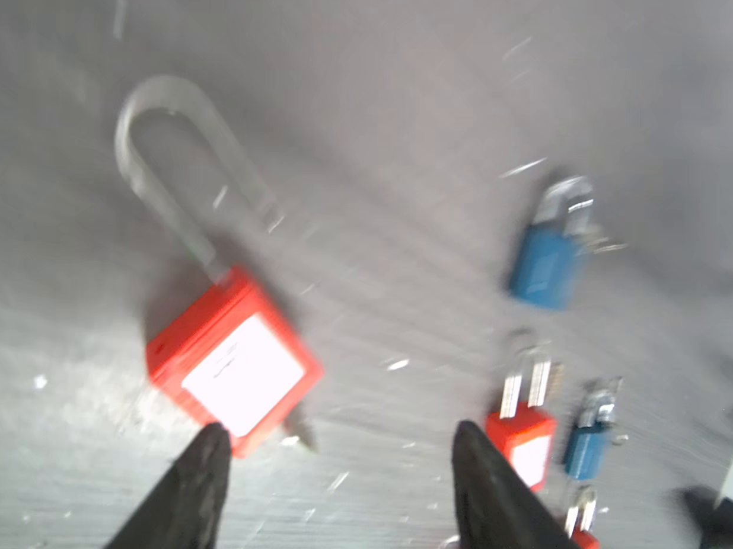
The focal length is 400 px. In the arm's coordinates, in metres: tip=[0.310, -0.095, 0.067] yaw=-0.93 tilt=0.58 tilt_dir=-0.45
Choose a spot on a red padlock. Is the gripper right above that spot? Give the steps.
Red padlock: pixel (232, 365)
Spot straight below the gripper: (261, 354)
Gap right in the picture ≈ -0.011 m
Gap up in the picture ≈ -0.001 m
Picture right, in the arm's axes = (cos(yaw), sin(yaw)) = (cos(-0.93), sin(-0.93)) = (0.598, -0.802)
Picture up, in the arm's axes = (-sin(yaw), cos(yaw)) = (0.802, 0.598)
Move = gap right × picture right + gap up × picture up = -0.011 × (0.598, -0.802) + (-0.001) × (0.802, 0.598) = (-0.007, 0.008) m
New position = tip + move = (0.310, -0.095) + (-0.007, 0.008) = (0.303, -0.087) m
Length of the move = √((-0.007)² + 0.008²) = 0.011 m
Lined up (within 0.02 m)? 0.011 < 0.02, so yes
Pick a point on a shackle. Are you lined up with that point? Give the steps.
Shackle: pixel (169, 94)
Spot straight below the gripper: (261, 354)
Gap right in the picture ≈ -0.020 m
Gap up in the picture ≈ 0.080 m
Picture right, in the arm's axes = (cos(yaw), sin(yaw)) = (cos(-0.93), sin(-0.93)) = (0.598, -0.802)
Picture up, in the arm's axes = (-sin(yaw), cos(yaw)) = (0.802, 0.598)
Move = gap right × picture right + gap up × picture up = -0.020 × (0.598, -0.802) + 0.080 × (0.802, 0.598) = (0.052, 0.064) m
New position = tip + move = (0.310, -0.095) + (0.052, 0.064) = (0.362, -0.031) m
Length of the move = √(0.052² + 0.064²) = 0.082 m
Lined up (within 0.02 m)? 0.082 ≥ 0.02, so no
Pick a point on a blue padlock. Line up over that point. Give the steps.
Blue padlock: pixel (548, 267)
Spot straight below the gripper: (261, 354)
Gap right in the picture ≈ 0.164 m
Gap up in the picture ≈ 0.000 m
Picture right, in the arm's axes = (cos(yaw), sin(yaw)) = (cos(-0.93), sin(-0.93)) = (0.598, -0.802)
Picture up, in the arm's axes = (-sin(yaw), cos(yaw)) = (0.802, 0.598)
Move = gap right × picture right + gap up × picture up = 0.164 × (0.598, -0.802) + 0.000 × (0.802, 0.598) = (0.098, -0.132) m
New position = tip + move = (0.310, -0.095) + (0.098, -0.132) = (0.408, -0.227) m
Length of the move = √(0.098² + (-0.132)²) = 0.164 m
Already lined up (within 0.02 m)? 0.164 ≥ 0.02, so no
